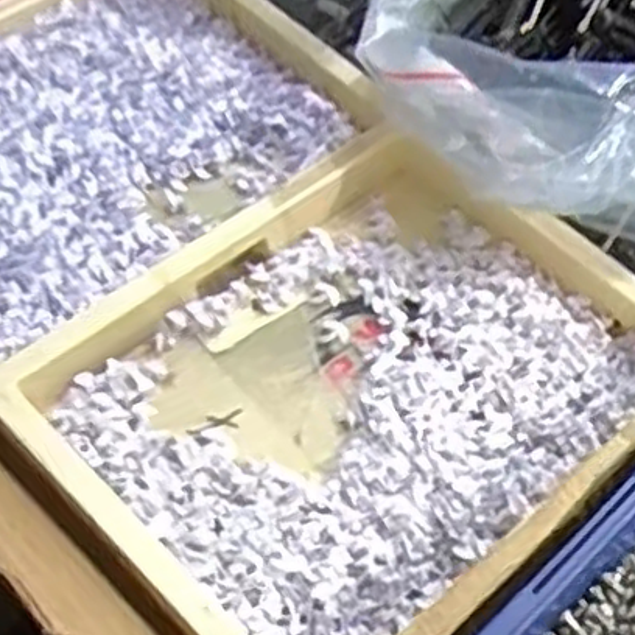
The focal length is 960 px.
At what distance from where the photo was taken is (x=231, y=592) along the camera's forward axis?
29.0cm

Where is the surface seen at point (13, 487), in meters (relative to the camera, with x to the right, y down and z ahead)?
(-0.098, 0.057, 0.323)

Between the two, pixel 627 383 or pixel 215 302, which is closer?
pixel 627 383

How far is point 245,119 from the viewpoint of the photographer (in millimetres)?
413

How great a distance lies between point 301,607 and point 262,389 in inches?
3.42

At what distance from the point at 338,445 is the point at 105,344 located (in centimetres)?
8.7

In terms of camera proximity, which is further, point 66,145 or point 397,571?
point 66,145

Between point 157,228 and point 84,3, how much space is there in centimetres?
12.3

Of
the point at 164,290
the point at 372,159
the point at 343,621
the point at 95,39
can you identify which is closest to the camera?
the point at 343,621

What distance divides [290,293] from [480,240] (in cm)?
7.5

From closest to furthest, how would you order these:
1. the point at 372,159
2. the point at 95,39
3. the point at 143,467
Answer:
the point at 143,467, the point at 372,159, the point at 95,39

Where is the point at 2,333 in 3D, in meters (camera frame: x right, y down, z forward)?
(-0.109, 0.008, 0.358)

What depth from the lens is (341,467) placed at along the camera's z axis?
0.31m

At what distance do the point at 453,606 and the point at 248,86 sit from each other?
255 mm

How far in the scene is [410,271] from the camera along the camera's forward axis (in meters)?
0.37

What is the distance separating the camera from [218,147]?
409mm

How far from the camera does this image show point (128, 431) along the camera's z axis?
331 millimetres

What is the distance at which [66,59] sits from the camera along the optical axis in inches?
16.81

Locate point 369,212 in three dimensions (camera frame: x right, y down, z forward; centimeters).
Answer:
(2.1, -3.9, 38.8)

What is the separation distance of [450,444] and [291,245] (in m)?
0.11

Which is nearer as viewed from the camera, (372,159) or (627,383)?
(627,383)

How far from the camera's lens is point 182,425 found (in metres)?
0.34

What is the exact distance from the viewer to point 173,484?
315mm
